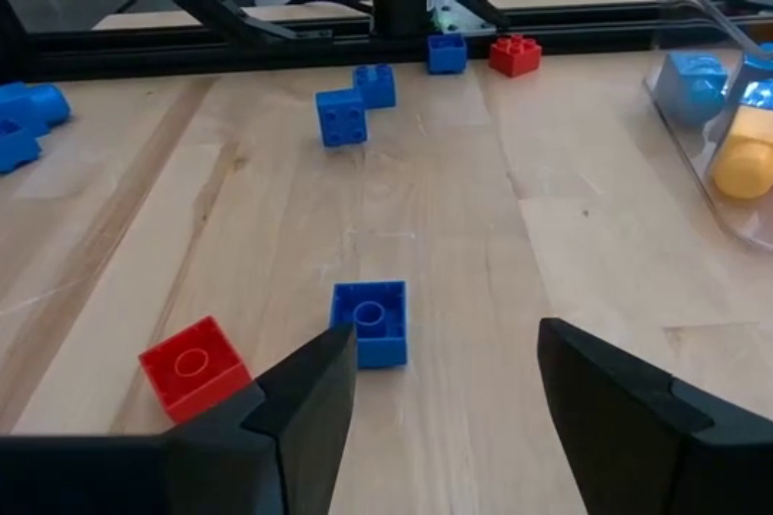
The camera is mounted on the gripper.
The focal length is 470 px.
[request] right of the claw: the red block @ x=195, y=369? True or false?
[reply] false
[request] Operator question: how far should I jog the arm left/right and up/down to center on the small blue block @ x=372, y=77?
[reply] left: 3.7 cm, up: 6.1 cm
[request] How far into the scene is the small blue block @ x=372, y=77, counting from the camera?
[reply] 36.9 cm
[request] Which one, up or down in the camera frame, makes the tool point straight at the red block @ x=195, y=369?
[reply] down
